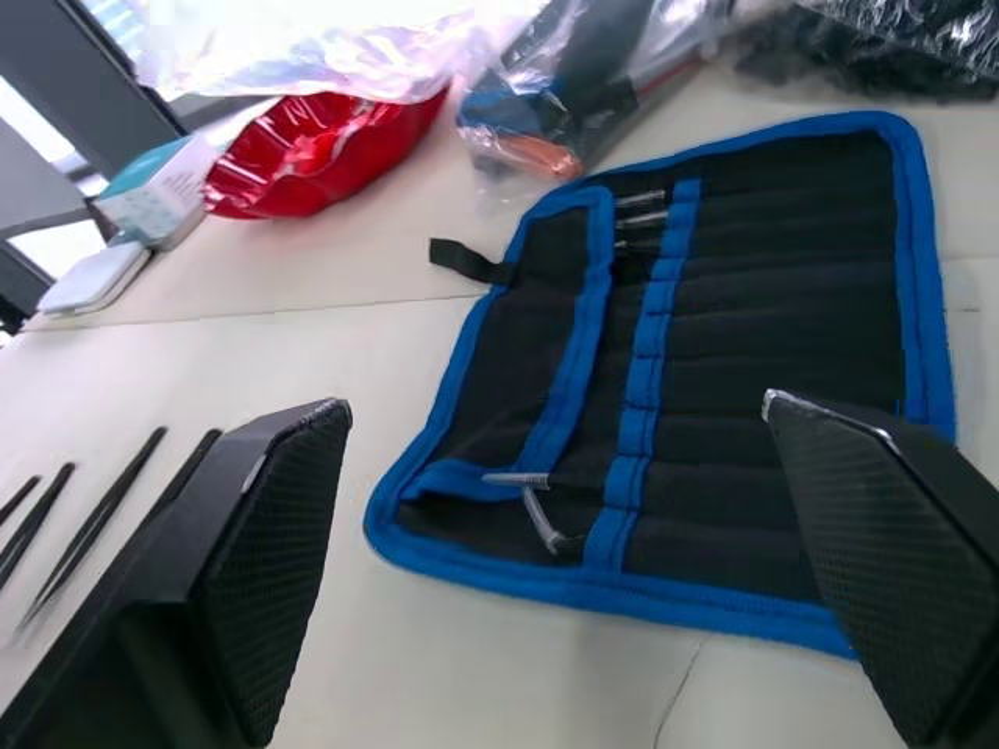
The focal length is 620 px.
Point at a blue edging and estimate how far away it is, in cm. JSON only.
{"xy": [653, 599], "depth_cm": 15.6}
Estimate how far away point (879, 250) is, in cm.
19.0
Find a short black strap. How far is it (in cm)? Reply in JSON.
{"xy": [448, 253], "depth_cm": 32.2}
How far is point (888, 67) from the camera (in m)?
0.241
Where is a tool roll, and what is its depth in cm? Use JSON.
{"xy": [590, 467], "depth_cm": 18.7}
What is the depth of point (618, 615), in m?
0.162
